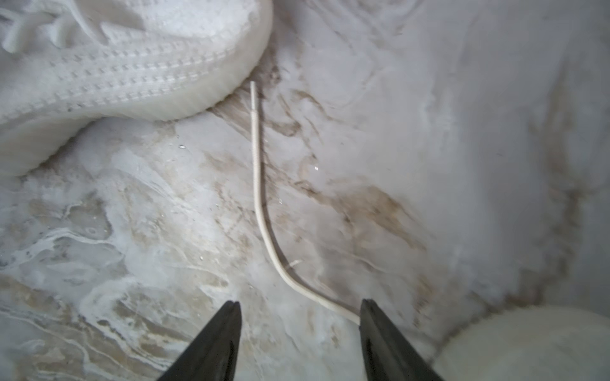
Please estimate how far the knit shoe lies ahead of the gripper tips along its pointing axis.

6.6 centimetres.

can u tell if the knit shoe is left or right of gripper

Left.

